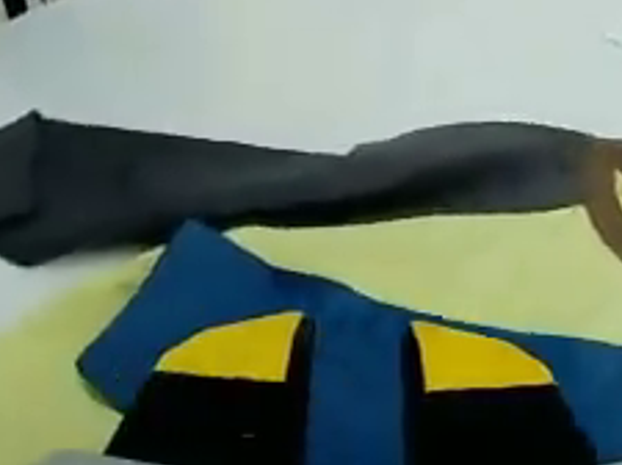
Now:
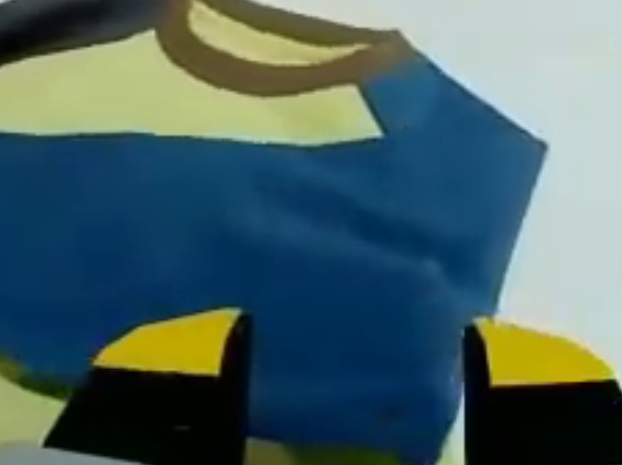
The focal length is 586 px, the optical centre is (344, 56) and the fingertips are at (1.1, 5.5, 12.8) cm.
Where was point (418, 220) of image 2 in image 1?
out of view
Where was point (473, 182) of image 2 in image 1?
out of view
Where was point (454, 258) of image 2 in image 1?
out of view
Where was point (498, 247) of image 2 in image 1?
out of view
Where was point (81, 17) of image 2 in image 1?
[497, 176]
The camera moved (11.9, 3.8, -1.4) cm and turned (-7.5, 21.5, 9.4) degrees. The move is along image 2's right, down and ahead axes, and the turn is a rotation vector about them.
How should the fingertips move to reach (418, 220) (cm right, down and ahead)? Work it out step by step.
Same point in image 1: out of view, so can't triangulate
Depth ≈ 20.6 cm
Right of the camera ≈ 2.7 cm
Down from the camera ≈ 5.9 cm
From the fingertips = (right, down, depth) - fingertips = (2.7, 5.9, 20.6) - (1.1, 5.5, 12.8) = (1.6, 0.4, 7.8) cm
Would the fingertips close on that exact spot? no
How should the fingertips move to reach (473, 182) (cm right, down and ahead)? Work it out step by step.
Same point in image 1: out of view, so can't triangulate
Depth ≈ 22.2 cm
Right of the camera ≈ 5.1 cm
Down from the camera ≈ 4.9 cm
From the fingertips = (right, down, depth) - fingertips = (5.1, 4.9, 22.2) - (1.1, 5.5, 12.8) = (4.0, -0.6, 9.4) cm
Would the fingertips close on that exact spot? no
